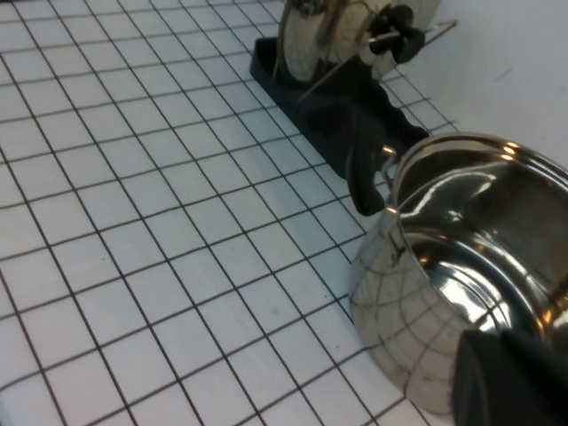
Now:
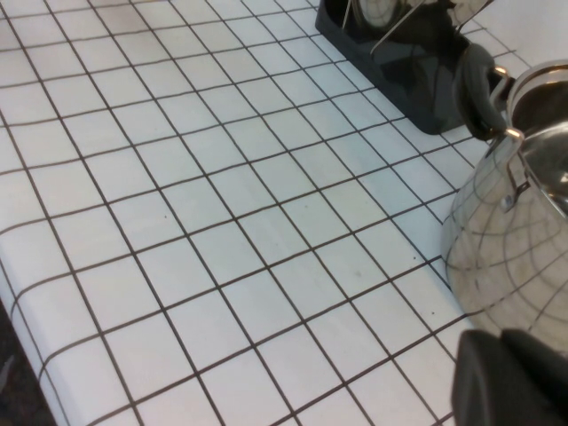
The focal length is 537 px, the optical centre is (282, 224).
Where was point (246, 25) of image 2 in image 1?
[185, 68]
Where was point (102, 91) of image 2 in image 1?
[46, 134]
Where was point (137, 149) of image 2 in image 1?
[78, 193]
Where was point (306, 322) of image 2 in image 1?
[227, 357]
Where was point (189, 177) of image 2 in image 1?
[127, 221]
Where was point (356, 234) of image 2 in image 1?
[276, 274]
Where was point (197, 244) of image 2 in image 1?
[132, 285]
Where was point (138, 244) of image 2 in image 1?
[77, 285]
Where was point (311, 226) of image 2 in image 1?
[237, 267]
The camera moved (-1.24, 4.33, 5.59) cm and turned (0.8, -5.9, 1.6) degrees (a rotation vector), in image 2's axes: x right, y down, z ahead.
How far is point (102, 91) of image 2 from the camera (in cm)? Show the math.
Match in image 1: (46, 134)
Lens distortion: small
Corrected for the turn = (46, 134) rotated by (-0.8, 5.9, -1.6) degrees = (108, 151)
Shift in y = 151 - 91 = 60 px
Pixels from centre = 151 - 224 = -73 px
Depth = (focal length × move down - pixels from centre × move ahead) / shift = (537 × 4.33 - (-73) × 5.59) / 60 = (2325.21 - (-408.07)) / 60 = 2733.28 / 60 = 45.6 cm
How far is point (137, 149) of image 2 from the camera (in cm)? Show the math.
Match in image 1: (78, 193)
Lens distortion: small
Corrected for the turn = (78, 193) rotated by (-0.8, 5.9, -1.6) degrees = (139, 206)
Shift in y = 206 - 149 = 57 px
Pixels from centre = 206 - 224 = -18 px
Depth = (focal length × move down - pixels from centre × move ahead) / shift = (537 × 4.33 - (-18) × 5.59) / 57 = (2325.21 - (-100.62)) / 57 = 2425.83 / 57 = 42.6 cm
